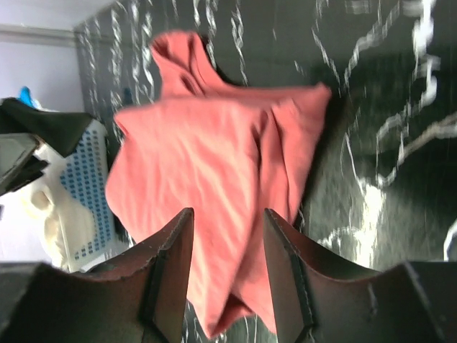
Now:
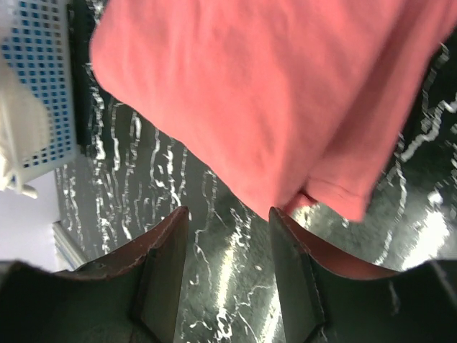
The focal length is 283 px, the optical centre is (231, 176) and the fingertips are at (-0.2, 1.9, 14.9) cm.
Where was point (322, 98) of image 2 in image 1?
[223, 254]
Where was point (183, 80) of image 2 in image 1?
[151, 227]
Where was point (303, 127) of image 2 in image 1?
[214, 273]
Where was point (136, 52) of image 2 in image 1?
[129, 199]
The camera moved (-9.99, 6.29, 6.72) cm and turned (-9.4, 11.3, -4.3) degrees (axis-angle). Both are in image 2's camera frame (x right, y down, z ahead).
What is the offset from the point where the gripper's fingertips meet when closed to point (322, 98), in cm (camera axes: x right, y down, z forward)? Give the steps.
Same point in image 1: (223, 254)
Lens distortion: small
With the camera's turn undone = (223, 254) rotated by (9.4, -11.3, 4.3) degrees = (163, 204)
Shift in x = 163 − 322 = -159 px
Pixels from centre = 163 − 231 = -68 px
Depth = (focal length × move right − pixels from centre × move ahead) ÷ shift = (283 × (-9.99) − (-68) × 6.72) ÷ (-159) = (-2827.17 − (-456.96)) ÷ (-159) = -2370.21 ÷ (-159) = 14.9 cm
Right of the camera = (x − centre x) × depth ÷ focal length = (322 − 231) × 14.9 ÷ 283 = 4.8 cm
Down from the camera = (y − centre y) × depth ÷ focal length = (98 − 176) × 14.9 ÷ 283 = -4.1 cm
Offset = (right, down, depth) − fingertips = (4.8, -4.1, 14.9) − (-0.2, 1.9, 14.9) = (5.0, -6.0, 0.0) cm
Between the fingers? no
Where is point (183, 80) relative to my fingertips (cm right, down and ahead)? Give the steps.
Same point in image 1: (151, 227)
Lens distortion: small
With the camera's turn undone = (151, 227) rotated by (9.4, -11.3, 4.3) degrees = (86, 173)
Shift in x = 86 − 183 = -97 px
Pixels from centre = 86 − 231 = -145 px
Depth = (focal length × move right − pixels from centre × move ahead) ÷ shift = (283 × (-9.99) − (-145) × 6.72) ÷ (-97) = (-2827.17 − (-974.4)) ÷ (-97) = -1852.77 ÷ (-97) = 19.1 cm
Right of the camera = (x − centre x) × depth ÷ focal length = (183 − 231) × 19.1 ÷ 283 = -3.2 cm
Down from the camera = (y − centre y) × depth ÷ focal length = (80 − 176) × 19.1 ÷ 283 = -6.5 cm
Offset = (right, down, depth) − fingertips = (-3.2, -6.5, 19.1) − (-0.2, 1.9, 14.9) = (-3.0, -8.4, 4.2) cm
Between the fingers? no
